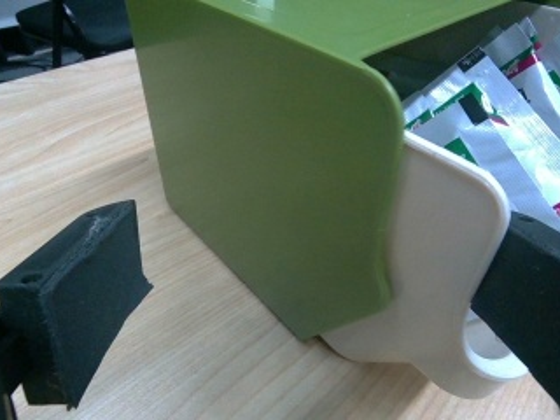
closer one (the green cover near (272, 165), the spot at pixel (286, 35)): spot at pixel (286, 35)
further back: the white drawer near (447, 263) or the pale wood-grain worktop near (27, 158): pale wood-grain worktop
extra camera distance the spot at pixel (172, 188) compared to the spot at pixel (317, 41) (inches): 4.5
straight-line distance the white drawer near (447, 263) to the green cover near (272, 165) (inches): 2.4
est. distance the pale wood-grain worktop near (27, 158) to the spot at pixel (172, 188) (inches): 5.1
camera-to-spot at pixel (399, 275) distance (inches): 4.2
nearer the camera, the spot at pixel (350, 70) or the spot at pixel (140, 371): spot at pixel (350, 70)
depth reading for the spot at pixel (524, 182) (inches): 5.2
